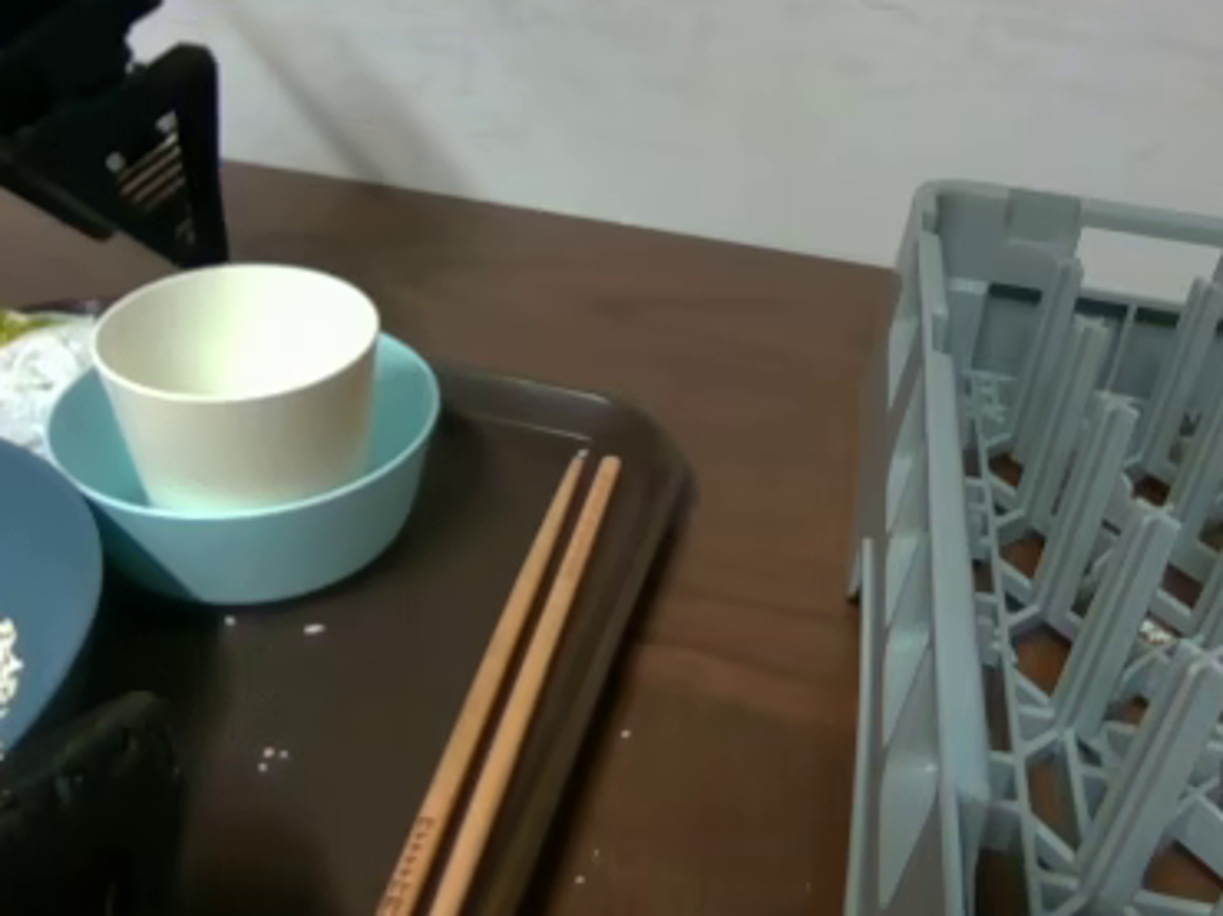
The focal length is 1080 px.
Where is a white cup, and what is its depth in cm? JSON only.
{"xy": [233, 348], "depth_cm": 32.9}
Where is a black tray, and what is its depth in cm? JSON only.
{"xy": [322, 676], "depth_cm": 31.0}
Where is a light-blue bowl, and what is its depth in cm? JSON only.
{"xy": [242, 557], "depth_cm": 30.2}
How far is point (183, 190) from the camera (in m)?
0.354
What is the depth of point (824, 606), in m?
0.362
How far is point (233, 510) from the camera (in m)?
0.294
